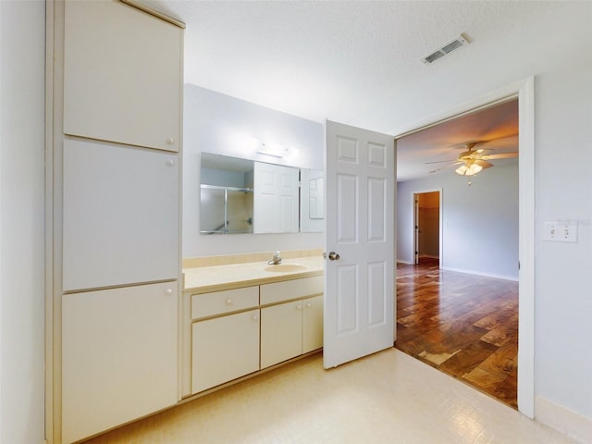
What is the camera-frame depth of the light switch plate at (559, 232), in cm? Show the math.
Edges: (542, 231), (577, 232)
Real span across the view ≈ 19.7 cm
Apparent span = √((577 − 542)² + (232 − 231)²) = 35 px
Focal length ≈ 240 px
Distance = focal length × real span / apparent span = 240 × 19.7 / 35 = 135.1 cm
